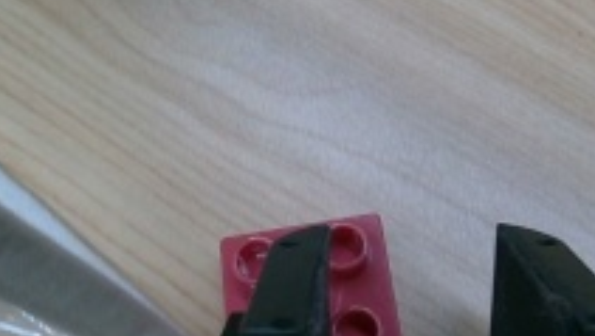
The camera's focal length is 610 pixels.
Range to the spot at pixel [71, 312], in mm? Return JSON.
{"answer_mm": 127}

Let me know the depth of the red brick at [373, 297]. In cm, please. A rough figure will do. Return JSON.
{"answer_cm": 10}

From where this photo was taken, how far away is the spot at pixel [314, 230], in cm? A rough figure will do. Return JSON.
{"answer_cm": 10}

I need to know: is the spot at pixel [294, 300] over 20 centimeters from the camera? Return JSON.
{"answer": false}

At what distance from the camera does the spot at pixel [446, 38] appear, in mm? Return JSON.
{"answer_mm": 146}

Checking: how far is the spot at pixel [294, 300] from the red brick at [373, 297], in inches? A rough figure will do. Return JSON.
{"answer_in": 1}

